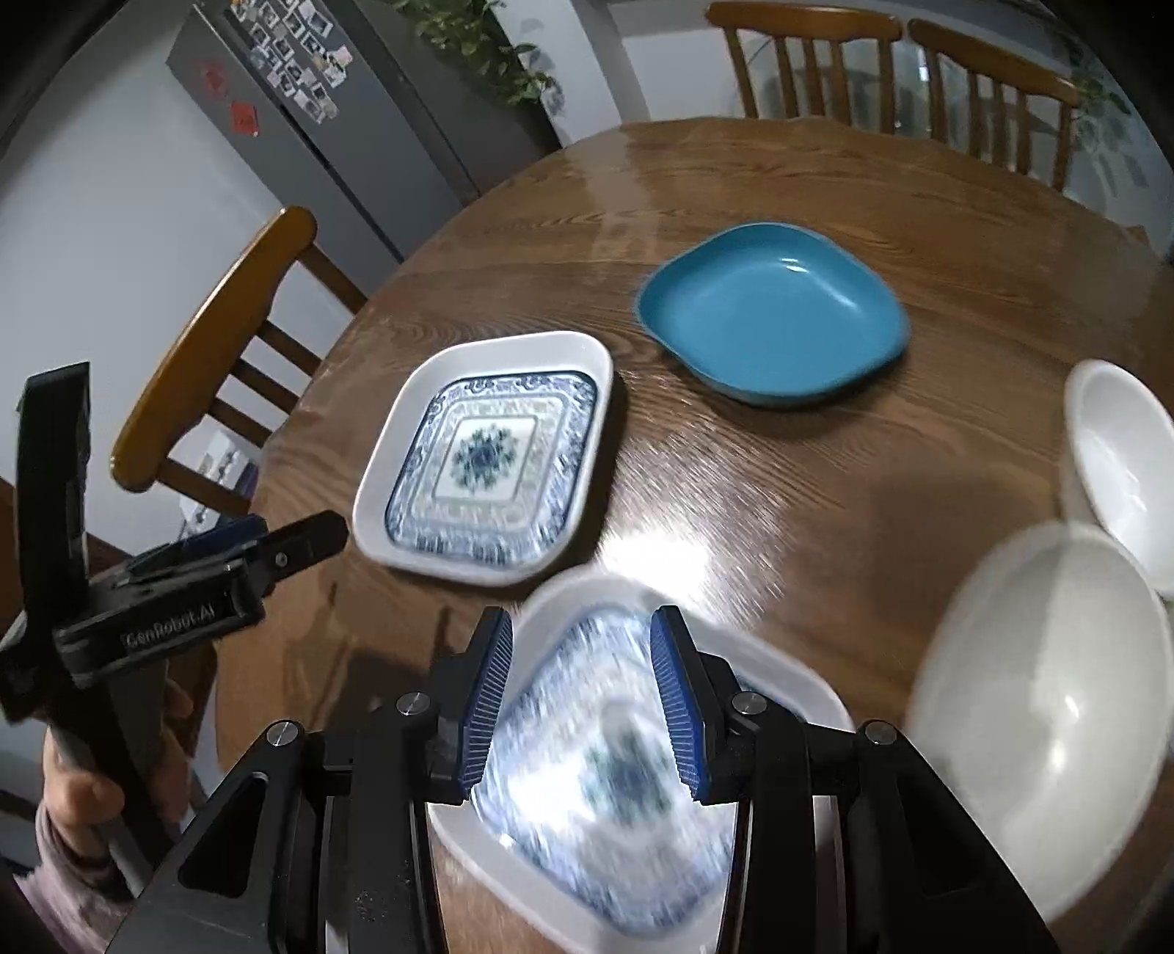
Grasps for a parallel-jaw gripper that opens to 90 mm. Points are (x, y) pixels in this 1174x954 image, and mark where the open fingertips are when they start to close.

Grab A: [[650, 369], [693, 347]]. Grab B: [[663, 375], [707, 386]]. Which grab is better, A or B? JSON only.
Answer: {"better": "A", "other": "too_narrow"}

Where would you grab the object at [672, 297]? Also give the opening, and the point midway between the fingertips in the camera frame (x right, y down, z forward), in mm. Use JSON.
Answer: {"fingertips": [[641, 376], [704, 338]], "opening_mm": 41, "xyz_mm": [48, -76, 228]}

